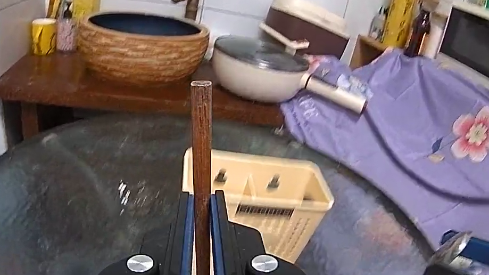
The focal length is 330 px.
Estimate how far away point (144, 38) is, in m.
0.76
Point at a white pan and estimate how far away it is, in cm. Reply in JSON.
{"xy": [258, 70], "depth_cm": 82.2}
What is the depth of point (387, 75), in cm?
103.0
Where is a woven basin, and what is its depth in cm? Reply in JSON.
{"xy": [143, 46], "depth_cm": 76.8}
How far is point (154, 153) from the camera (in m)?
0.60
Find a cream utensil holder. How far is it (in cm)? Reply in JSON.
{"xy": [258, 200], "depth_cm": 27.6}
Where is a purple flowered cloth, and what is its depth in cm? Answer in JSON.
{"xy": [444, 147], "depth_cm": 73.9}
